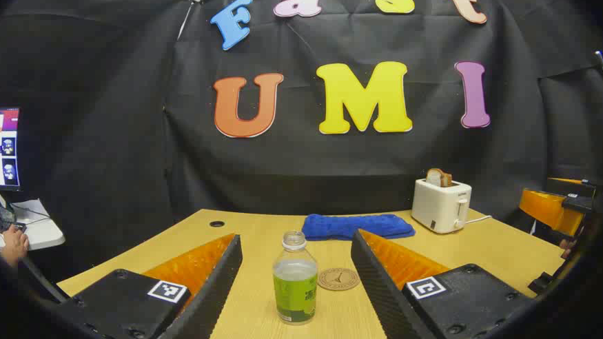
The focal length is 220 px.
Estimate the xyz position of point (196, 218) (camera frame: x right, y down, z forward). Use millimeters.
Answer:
(-381, 216, 732)

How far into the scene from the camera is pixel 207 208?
87.6cm

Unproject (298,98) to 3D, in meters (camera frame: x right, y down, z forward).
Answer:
(-0.009, -0.290, 0.754)

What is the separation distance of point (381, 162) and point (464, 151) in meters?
0.342

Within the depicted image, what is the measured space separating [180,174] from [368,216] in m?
0.768

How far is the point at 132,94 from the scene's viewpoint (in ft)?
2.100

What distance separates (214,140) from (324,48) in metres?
0.592

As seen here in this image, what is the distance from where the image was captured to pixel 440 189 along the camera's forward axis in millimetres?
550

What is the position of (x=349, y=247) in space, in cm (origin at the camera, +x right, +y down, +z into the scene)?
(12.1, 22.3, 51.6)

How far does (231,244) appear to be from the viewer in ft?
0.438

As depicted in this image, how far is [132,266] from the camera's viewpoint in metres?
0.352

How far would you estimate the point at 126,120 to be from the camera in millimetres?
635

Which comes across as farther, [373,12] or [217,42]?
[217,42]

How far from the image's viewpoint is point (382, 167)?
0.721 metres

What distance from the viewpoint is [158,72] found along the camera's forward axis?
728mm

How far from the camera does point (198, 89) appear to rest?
0.808 m

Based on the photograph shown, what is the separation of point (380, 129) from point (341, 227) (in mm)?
385

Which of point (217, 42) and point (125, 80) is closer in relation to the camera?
point (125, 80)

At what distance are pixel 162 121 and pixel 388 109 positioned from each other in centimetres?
90.5

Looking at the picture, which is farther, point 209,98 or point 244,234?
point 209,98

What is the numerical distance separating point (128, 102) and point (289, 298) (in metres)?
0.903
